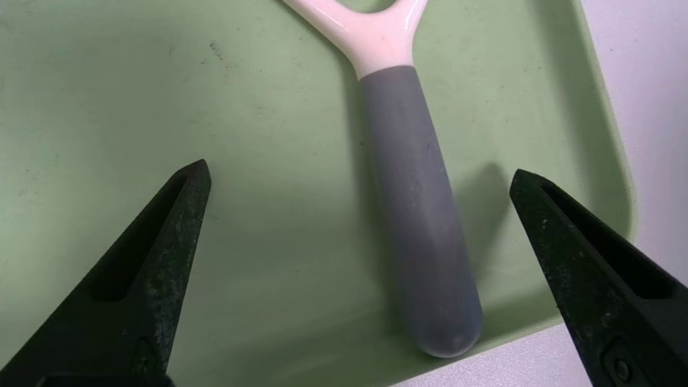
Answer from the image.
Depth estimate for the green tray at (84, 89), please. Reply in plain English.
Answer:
The distance between the lens and the green tray at (84, 89) is 120 mm.
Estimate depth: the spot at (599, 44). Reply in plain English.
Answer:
Seen from the camera, the spot at (599, 44) lies at a depth of 139 mm.
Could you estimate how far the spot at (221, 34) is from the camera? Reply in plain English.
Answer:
The spot at (221, 34) sits 124 mm from the camera.
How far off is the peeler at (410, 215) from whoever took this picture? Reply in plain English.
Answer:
The peeler at (410, 215) lies at roughly 116 mm from the camera.
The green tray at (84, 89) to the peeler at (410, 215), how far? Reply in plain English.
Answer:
Measured in 3D, the distance from the green tray at (84, 89) to the peeler at (410, 215) is 106 mm.
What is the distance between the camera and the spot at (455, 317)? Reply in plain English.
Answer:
In camera coordinates, the spot at (455, 317) has a depth of 117 mm.
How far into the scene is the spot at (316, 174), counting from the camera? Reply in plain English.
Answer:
The spot at (316, 174) sits 129 mm from the camera.
